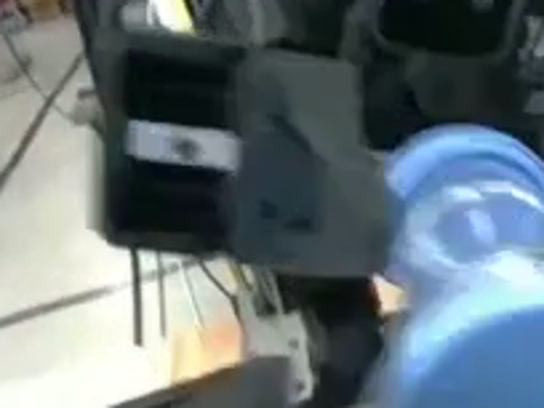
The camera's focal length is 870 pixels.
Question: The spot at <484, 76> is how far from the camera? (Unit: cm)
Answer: 25 centimetres

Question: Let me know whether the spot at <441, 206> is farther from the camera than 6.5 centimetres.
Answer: yes

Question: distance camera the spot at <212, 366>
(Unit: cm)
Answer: 67 centimetres

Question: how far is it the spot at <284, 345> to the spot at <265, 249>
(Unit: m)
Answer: 0.43 metres

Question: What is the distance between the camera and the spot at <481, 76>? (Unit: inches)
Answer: 10 inches

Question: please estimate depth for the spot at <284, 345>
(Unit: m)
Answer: 0.65 metres

